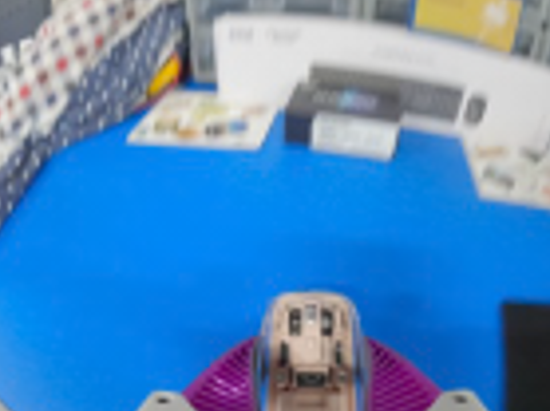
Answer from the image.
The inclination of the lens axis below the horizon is 44°.
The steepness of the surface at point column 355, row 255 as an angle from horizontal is 0°.
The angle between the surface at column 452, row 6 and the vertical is 1°.
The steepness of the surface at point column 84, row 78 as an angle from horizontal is 69°.
